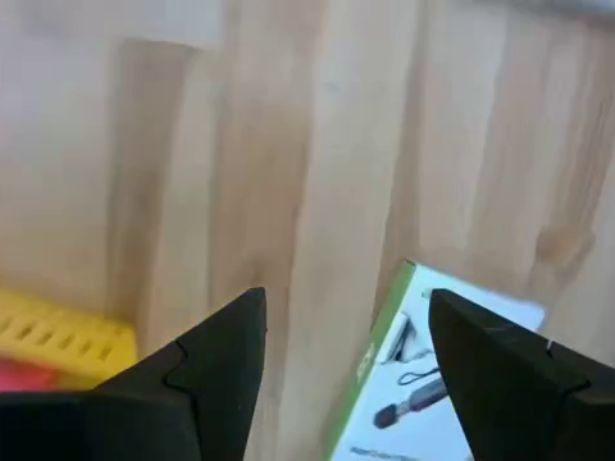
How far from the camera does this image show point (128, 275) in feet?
0.751

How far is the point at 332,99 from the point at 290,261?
0.096m

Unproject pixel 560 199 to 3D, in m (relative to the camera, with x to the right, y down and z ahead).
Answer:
(0.168, -0.021, 0.271)

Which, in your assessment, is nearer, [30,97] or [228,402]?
[228,402]

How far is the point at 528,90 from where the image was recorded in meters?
0.255

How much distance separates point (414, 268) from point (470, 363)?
17.4 centimetres

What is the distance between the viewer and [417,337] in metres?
0.251

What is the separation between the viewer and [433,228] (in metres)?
0.258

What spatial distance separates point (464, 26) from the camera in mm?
242

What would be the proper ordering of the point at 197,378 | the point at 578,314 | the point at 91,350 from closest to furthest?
1. the point at 197,378
2. the point at 91,350
3. the point at 578,314

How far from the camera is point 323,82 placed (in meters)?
0.233

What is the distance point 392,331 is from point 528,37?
0.197m

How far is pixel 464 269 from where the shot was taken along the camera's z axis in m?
0.265

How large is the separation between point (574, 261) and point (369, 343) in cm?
15.5

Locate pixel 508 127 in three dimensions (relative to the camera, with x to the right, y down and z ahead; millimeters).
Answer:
(125, -64, 257)

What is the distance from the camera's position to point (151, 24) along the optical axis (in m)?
0.213

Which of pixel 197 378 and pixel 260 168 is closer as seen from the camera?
pixel 197 378
